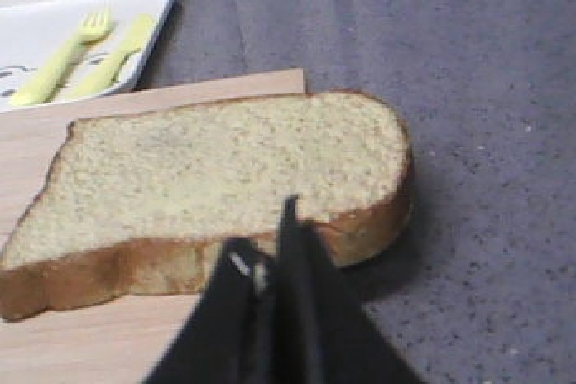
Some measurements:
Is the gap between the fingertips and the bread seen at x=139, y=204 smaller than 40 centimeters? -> yes
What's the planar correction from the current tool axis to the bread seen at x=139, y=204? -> 4.5 centimeters to the left, 7.2 centimeters down
